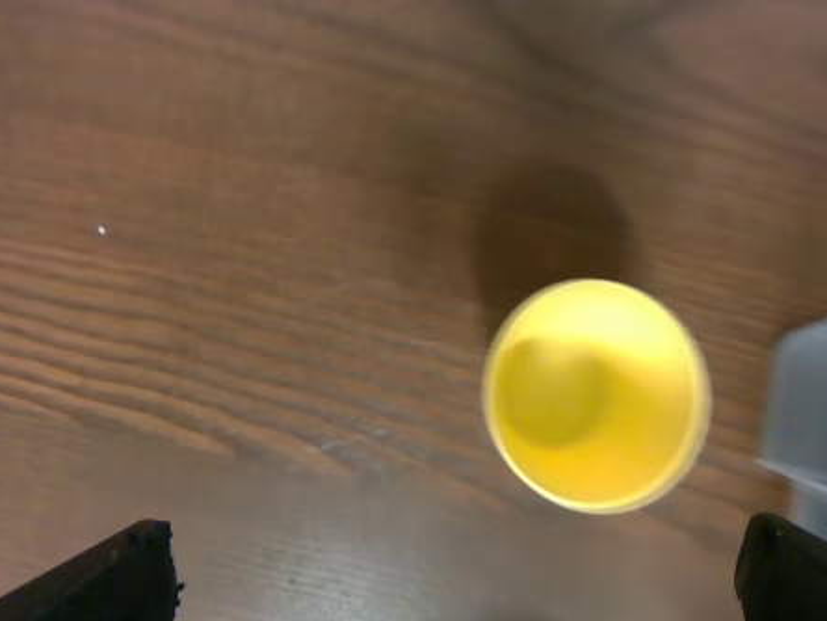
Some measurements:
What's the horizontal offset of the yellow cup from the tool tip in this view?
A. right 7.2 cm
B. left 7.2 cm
A.
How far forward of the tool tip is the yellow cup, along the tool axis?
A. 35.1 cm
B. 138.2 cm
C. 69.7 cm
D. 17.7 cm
D.
